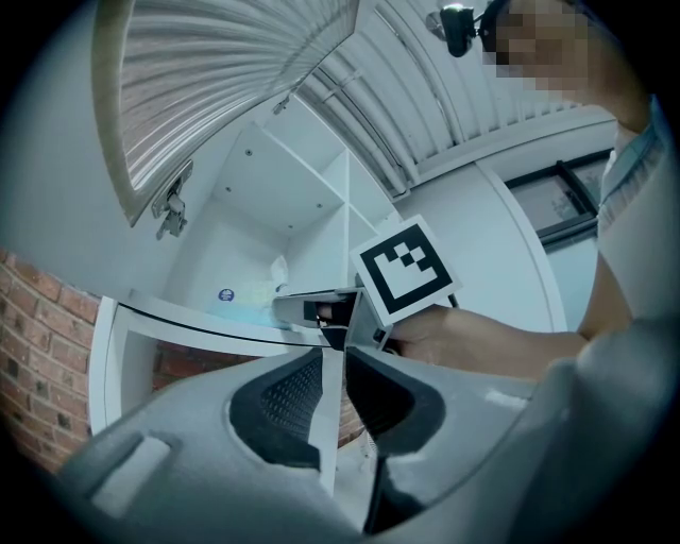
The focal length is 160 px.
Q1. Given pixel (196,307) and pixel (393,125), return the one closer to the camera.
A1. Pixel (196,307).

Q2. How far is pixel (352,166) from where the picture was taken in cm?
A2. 57.8 cm.

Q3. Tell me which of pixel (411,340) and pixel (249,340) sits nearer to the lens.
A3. Pixel (411,340).

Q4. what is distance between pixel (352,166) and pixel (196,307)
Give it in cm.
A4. 69.1 cm.

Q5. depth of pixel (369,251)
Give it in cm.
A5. 12.2 cm.

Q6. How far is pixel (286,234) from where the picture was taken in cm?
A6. 50.4 cm.

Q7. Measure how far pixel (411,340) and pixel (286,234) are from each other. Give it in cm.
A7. 47.5 cm.

